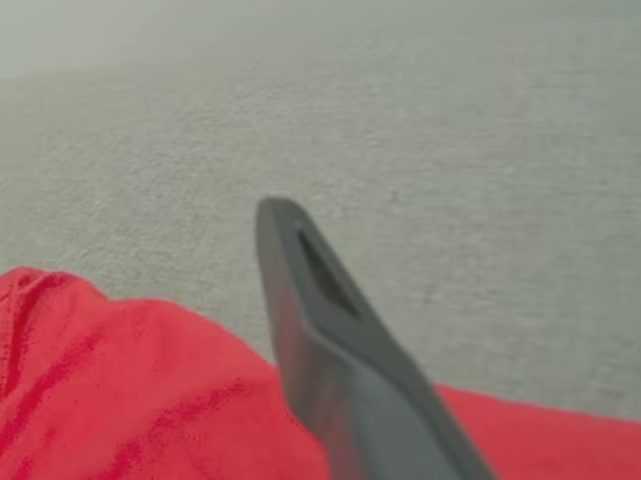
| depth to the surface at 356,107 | 35cm. |
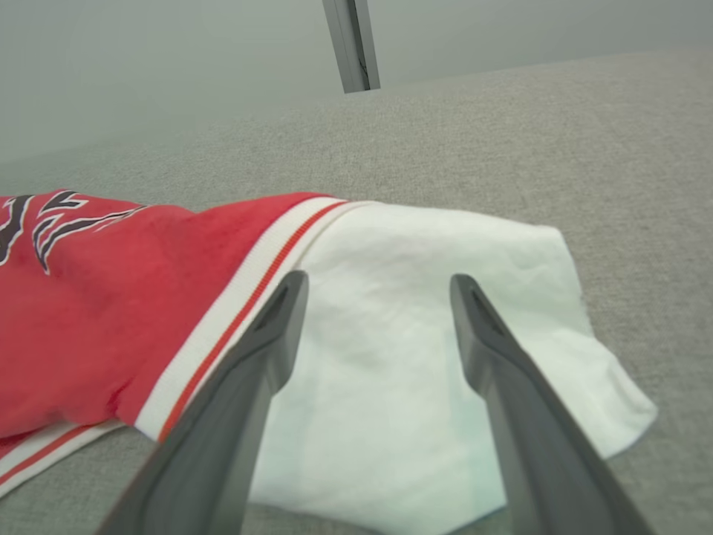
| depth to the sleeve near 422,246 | 12cm. |
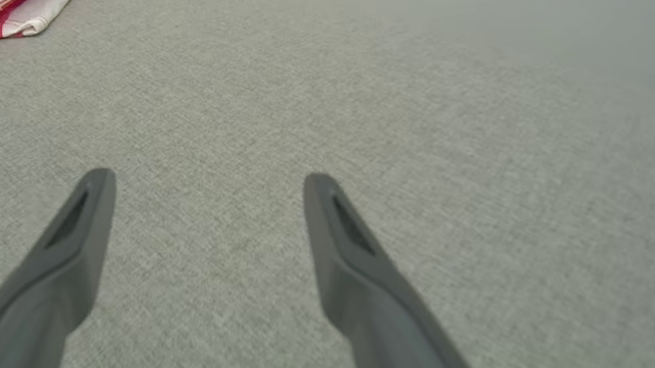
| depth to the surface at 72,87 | 24cm. |
